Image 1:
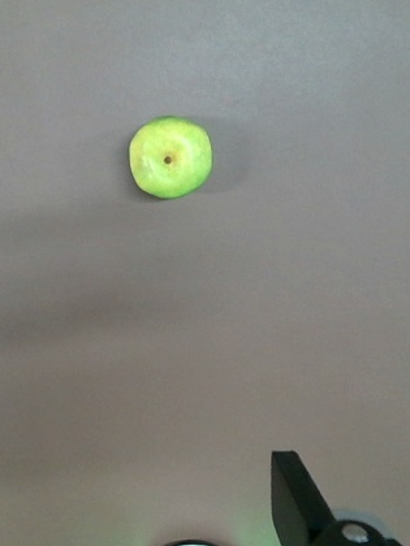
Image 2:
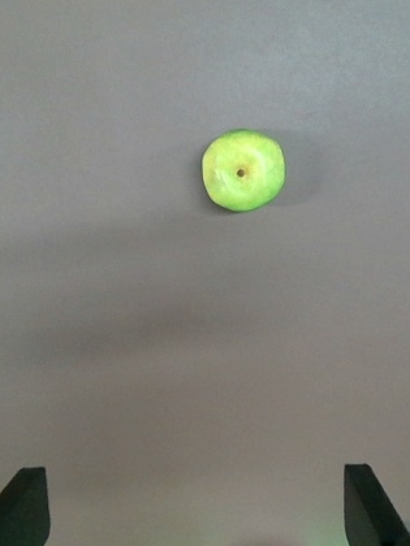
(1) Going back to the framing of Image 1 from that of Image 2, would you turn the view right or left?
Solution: right
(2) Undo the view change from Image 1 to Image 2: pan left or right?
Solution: right
